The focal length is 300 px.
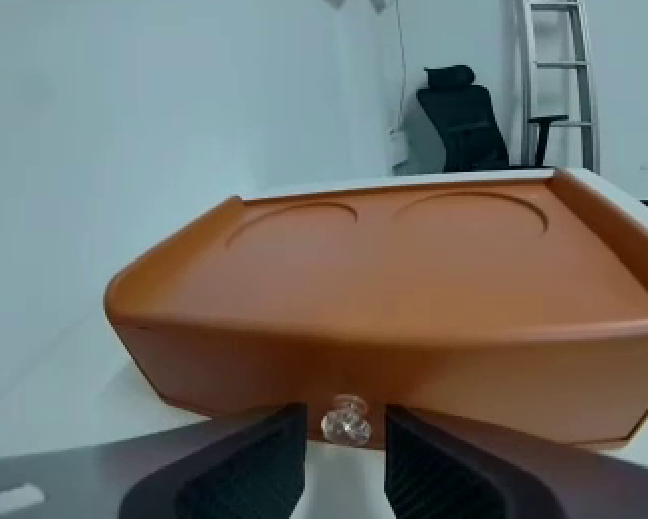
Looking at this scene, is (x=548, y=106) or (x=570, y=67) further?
(x=548, y=106)

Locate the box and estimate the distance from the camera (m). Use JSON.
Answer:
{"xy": [412, 283], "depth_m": 0.114}

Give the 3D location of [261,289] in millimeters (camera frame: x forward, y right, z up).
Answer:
(132, -28, -13)

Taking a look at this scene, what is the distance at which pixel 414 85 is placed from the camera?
1.811m

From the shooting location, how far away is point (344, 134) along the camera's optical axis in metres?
1.228

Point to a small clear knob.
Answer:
[350, 427]

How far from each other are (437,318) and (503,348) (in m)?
0.023

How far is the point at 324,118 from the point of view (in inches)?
38.99

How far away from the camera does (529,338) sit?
7.9 centimetres

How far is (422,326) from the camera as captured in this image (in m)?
0.094

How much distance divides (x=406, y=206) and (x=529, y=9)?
7.049ft

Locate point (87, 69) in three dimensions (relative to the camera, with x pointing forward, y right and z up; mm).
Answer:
(262, -268, 211)

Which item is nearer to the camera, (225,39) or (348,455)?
(348,455)

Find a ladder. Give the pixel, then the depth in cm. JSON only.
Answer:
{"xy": [544, 51], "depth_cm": 146.4}

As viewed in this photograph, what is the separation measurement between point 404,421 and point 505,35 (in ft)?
7.816

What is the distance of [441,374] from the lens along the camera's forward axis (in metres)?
0.100

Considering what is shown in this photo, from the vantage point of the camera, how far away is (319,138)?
95.0 centimetres

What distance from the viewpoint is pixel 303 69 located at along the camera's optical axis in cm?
83.8

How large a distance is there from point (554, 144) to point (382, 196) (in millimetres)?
2317

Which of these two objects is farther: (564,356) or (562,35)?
(562,35)
